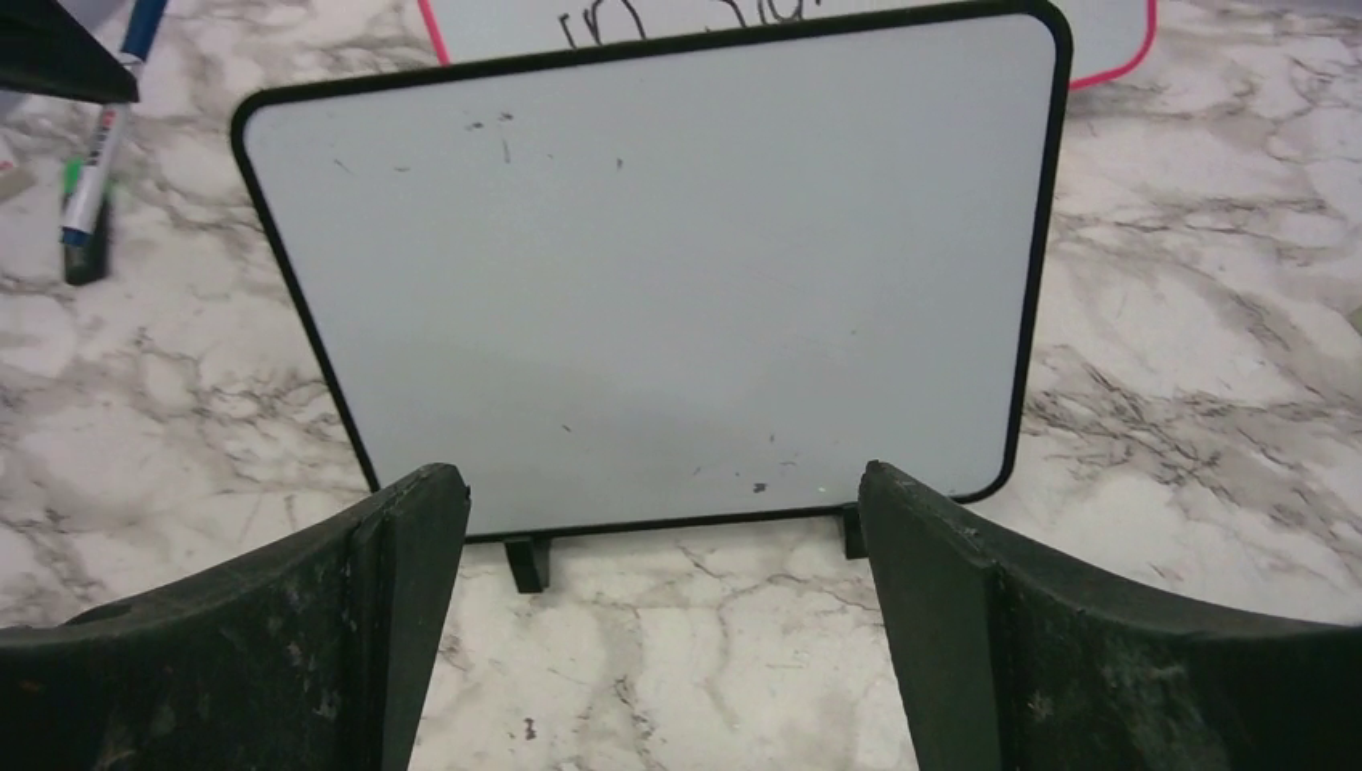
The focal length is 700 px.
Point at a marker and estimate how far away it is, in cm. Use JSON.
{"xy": [138, 47], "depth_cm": 33.9}
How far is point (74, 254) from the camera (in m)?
0.46
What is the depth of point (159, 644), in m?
0.06
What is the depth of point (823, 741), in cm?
31.2
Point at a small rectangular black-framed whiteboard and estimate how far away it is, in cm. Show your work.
Location: (654, 249)
Edges: (302, 317), (1044, 243)
Size in the image = sqrt((1044 - 302)^2 + (317 - 243)^2) = 746 px
True size: about 29.6 cm
Depth = focal length * true size / size in the image = 700 * 29.6 / 746 = 27.8 cm
